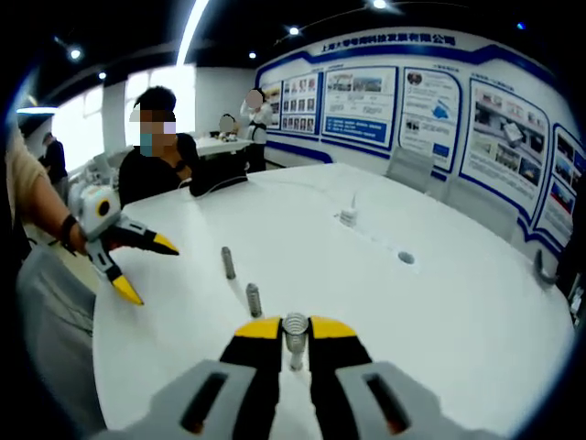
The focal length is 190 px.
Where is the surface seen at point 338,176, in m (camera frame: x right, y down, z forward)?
(0.194, -0.231, 0.849)

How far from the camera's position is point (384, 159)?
2.019 metres

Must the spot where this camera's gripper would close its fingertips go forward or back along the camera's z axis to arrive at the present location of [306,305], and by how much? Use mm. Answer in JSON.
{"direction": "forward", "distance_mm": 131}

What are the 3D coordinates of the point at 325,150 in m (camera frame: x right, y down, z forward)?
(0.451, -1.169, 2.777)

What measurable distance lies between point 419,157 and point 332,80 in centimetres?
169.6

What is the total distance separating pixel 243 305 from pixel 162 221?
361 millimetres

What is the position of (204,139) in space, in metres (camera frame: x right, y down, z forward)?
(-1.379, -1.313, 2.457)

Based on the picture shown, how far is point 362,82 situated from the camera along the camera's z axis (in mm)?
1806

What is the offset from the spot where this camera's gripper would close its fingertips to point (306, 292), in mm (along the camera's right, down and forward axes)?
(11, 38, 153)

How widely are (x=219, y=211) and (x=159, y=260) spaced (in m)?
0.225

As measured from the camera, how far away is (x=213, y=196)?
57.5 cm

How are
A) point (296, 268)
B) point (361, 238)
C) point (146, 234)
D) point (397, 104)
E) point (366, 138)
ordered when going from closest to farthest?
point (146, 234), point (296, 268), point (361, 238), point (397, 104), point (366, 138)

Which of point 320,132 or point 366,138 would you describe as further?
point 320,132

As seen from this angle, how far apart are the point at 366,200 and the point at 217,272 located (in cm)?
51.7

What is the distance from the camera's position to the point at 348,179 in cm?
81.5

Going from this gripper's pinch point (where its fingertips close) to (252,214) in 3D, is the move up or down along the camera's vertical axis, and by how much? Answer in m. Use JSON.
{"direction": "up", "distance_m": 0.092}

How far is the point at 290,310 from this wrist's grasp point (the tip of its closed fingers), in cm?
13.6

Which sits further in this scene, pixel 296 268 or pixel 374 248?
pixel 374 248

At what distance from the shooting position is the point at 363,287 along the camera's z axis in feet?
0.953

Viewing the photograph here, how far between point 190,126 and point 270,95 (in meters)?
1.941

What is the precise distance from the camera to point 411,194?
73.6 centimetres

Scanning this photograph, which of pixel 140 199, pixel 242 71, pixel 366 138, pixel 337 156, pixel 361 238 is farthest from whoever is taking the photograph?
pixel 242 71

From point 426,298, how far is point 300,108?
3391 mm

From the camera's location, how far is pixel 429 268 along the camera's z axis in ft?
1.075

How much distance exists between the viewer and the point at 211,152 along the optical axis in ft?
5.779

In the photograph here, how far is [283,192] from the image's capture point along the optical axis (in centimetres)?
63.1

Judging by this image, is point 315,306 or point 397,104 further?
point 397,104
